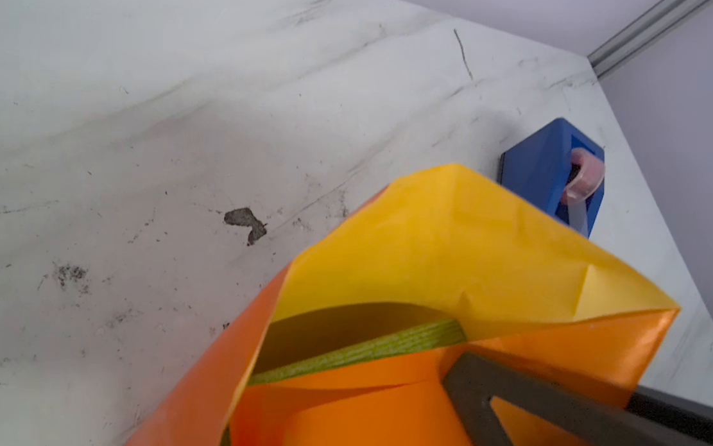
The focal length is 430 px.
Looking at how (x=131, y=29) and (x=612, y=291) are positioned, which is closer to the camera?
(x=612, y=291)

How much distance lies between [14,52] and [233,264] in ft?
0.657

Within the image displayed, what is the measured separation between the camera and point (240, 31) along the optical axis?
0.374 metres

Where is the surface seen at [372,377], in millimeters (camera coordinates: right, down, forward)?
(4, 51, 154)

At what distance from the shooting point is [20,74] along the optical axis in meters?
0.248

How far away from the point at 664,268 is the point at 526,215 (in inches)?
21.04

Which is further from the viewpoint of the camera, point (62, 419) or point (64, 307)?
point (64, 307)

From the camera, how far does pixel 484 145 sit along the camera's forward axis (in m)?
0.509

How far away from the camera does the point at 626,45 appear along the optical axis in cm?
75.3

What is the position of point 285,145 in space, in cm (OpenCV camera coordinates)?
(-6.1, -5.9, 35.1)

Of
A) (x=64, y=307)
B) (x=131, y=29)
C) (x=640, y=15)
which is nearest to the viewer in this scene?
(x=64, y=307)

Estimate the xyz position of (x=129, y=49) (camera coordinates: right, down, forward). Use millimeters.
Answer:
(-172, -125, 303)

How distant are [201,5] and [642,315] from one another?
0.363 metres

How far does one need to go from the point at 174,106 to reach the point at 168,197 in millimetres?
73

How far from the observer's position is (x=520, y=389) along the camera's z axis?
0.510 feet

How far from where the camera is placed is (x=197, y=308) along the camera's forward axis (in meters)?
0.257

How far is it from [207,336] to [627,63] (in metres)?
0.750

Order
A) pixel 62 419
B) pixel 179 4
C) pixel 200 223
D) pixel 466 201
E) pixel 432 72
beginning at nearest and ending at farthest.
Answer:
pixel 466 201 → pixel 62 419 → pixel 200 223 → pixel 179 4 → pixel 432 72

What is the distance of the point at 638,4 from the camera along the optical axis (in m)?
0.716

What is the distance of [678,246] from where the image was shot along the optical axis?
0.683 m

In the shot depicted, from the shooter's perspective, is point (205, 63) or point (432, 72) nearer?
point (205, 63)

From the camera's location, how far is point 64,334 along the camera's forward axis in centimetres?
20.6

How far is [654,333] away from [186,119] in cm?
28.5
